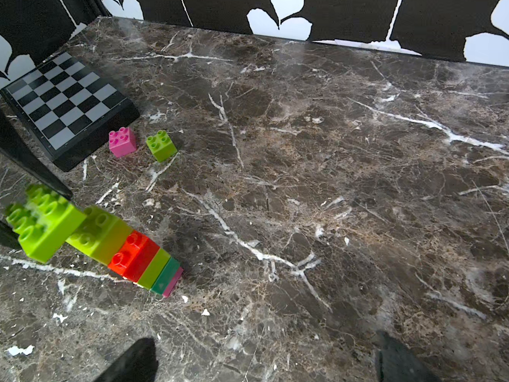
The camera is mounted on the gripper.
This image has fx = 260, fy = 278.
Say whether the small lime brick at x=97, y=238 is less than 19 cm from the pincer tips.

Yes.

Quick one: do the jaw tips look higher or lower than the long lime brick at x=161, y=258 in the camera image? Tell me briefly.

The jaw tips are lower in the camera image.

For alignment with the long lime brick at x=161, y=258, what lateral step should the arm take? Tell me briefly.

Maybe 9.3 cm to the left.

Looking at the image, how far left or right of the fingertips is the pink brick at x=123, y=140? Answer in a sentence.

I'd say 21.3 cm to the left.

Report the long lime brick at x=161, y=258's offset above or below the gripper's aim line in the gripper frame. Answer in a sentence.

Move 5.7 cm down.

